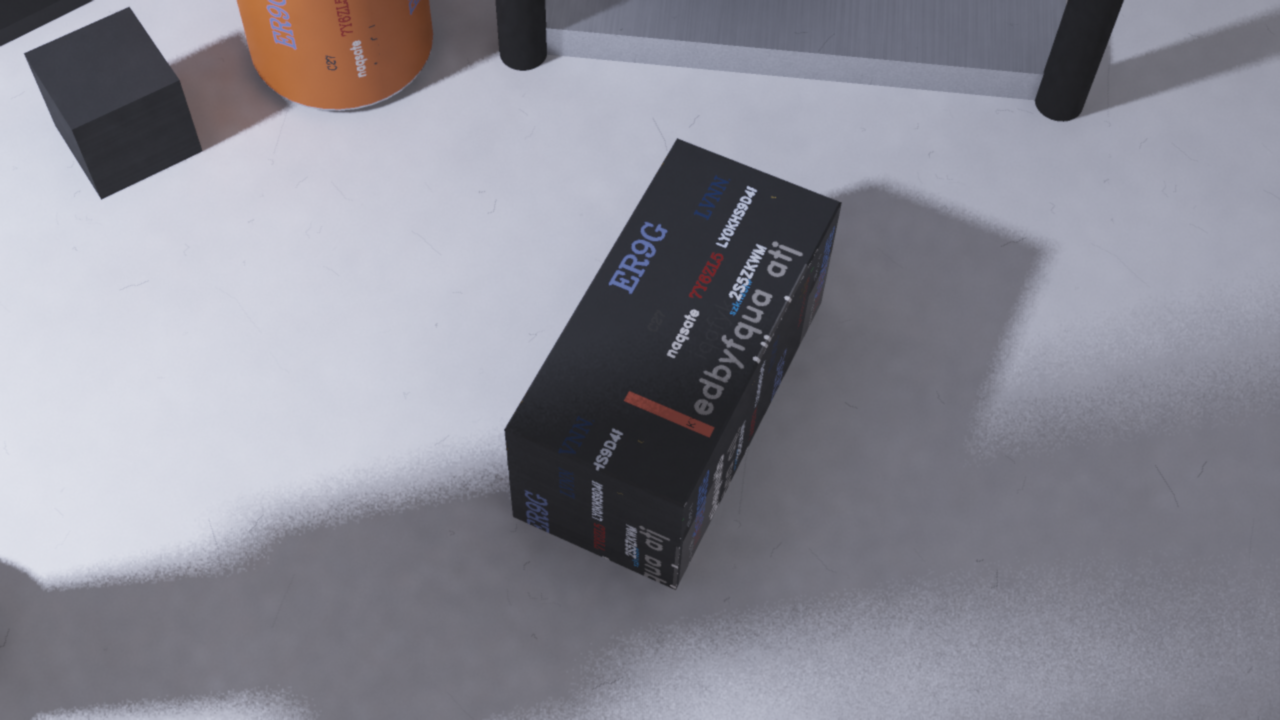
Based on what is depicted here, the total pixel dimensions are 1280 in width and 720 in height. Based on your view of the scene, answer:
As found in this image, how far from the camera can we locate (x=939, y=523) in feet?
1.960

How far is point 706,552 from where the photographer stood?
59.0cm

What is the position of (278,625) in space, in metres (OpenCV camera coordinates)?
(-0.121, 0.089, 0.573)

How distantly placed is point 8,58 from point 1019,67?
40.7 cm

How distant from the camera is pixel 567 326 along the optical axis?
558 millimetres

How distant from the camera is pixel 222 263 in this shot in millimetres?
647

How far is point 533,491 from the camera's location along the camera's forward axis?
1.865 ft

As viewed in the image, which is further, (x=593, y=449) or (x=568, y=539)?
(x=568, y=539)

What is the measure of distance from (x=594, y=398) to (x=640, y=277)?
4.8cm

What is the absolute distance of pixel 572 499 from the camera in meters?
0.559

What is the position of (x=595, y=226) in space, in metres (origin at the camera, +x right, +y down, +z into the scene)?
(-0.017, -0.051, 0.659)

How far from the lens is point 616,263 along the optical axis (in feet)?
1.875

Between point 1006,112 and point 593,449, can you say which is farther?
point 1006,112

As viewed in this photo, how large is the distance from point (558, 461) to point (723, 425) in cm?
5.3

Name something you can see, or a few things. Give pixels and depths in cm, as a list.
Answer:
- cube (115,102): 63.0 cm

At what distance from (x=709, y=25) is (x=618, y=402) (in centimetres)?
21.1

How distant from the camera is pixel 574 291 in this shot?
2.111 ft

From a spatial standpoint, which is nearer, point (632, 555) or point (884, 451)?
point (632, 555)
